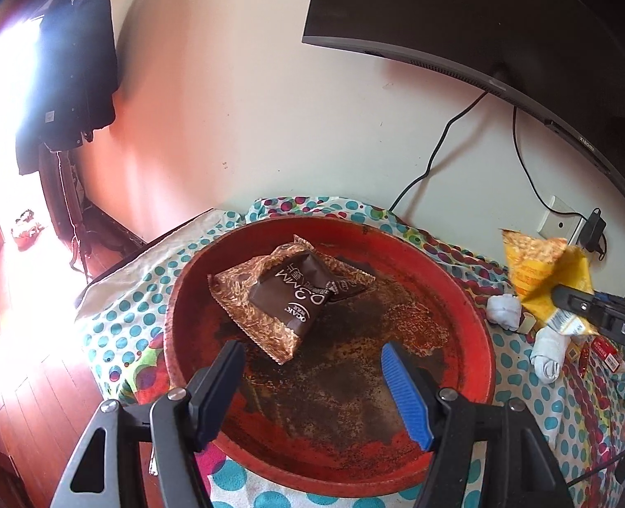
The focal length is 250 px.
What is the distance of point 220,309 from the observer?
0.238m

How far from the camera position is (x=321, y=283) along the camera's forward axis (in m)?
0.213

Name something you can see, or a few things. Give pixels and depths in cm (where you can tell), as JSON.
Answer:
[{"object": "monitor", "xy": [523, 40]}, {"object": "tray", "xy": [181, 320], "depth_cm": 19.1}, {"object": "brown packet", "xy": [292, 295], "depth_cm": 20.0}]

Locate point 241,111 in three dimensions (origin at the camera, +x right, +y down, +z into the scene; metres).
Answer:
(-0.172, -0.356, 0.537)

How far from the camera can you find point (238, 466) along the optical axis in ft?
0.412

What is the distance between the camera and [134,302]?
38.7 cm

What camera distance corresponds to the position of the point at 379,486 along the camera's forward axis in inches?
3.86

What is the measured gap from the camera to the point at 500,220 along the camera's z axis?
0.390 metres

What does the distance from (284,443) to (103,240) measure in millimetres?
1558

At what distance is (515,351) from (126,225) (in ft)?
5.435

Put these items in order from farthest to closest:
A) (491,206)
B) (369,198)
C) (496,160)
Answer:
1. (369,198)
2. (491,206)
3. (496,160)

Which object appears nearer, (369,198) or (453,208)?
(453,208)

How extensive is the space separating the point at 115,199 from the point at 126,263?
101.8cm

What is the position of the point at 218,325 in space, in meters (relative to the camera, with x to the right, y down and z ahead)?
(-0.091, 0.068, 0.224)

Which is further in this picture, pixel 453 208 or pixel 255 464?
pixel 453 208

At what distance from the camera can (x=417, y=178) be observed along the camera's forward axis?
17.39 inches

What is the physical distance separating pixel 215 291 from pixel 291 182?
1.345 ft

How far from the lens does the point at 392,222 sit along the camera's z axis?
0.467m
